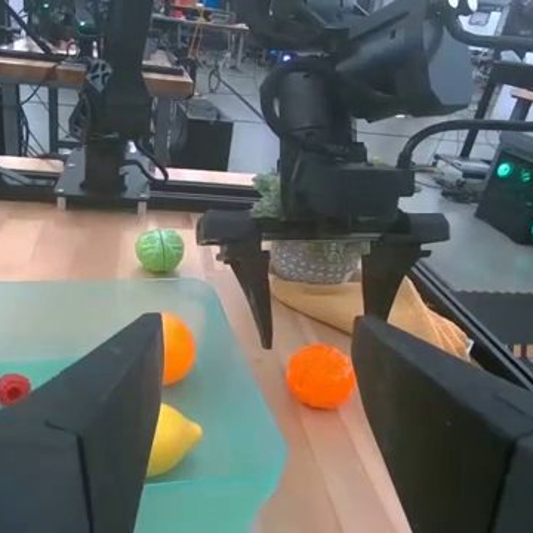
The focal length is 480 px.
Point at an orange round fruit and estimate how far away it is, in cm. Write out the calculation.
Position in the image: (319, 376)
Endpoints: (320, 344), (320, 407)
Span in the image = 407 - 344 = 63 px
True span: about 4.9 cm
Distance from the camera = focal length * true span / span in the image = 480 * 4.9 / 63 = 37.3 cm
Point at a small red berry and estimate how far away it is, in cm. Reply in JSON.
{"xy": [9, 379], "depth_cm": 33.1}
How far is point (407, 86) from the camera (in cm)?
29.9
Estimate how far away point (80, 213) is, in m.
0.63
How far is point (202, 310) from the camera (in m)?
0.38
